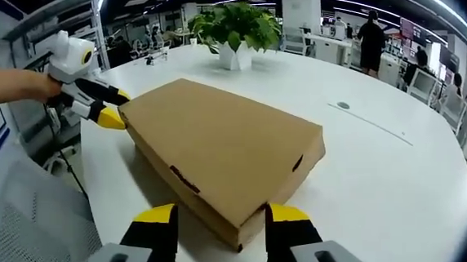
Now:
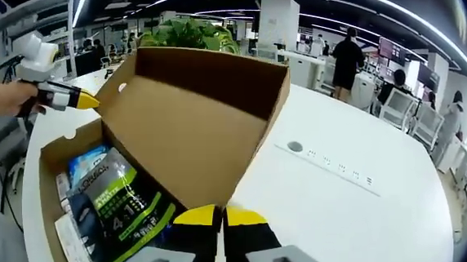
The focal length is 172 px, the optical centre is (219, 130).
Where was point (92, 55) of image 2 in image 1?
[119, 49]
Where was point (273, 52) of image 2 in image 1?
[300, 36]
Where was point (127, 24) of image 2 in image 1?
[148, 19]
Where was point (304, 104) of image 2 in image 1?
[341, 76]
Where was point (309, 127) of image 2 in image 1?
[350, 93]
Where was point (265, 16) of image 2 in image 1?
[287, 1]
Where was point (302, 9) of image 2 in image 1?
out of view
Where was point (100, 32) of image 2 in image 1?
[121, 29]
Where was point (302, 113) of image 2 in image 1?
[342, 84]
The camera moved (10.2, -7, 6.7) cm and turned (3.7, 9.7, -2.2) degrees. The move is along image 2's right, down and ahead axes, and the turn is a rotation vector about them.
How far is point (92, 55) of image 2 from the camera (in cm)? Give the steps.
In image 1: (119, 49)
Lens distortion: too large to triangulate
Estimated depth ≈ 217.6 cm
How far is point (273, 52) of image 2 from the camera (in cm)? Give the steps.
In image 1: (300, 36)
Lens distortion: too large to triangulate
Estimated depth ≈ 286.1 cm
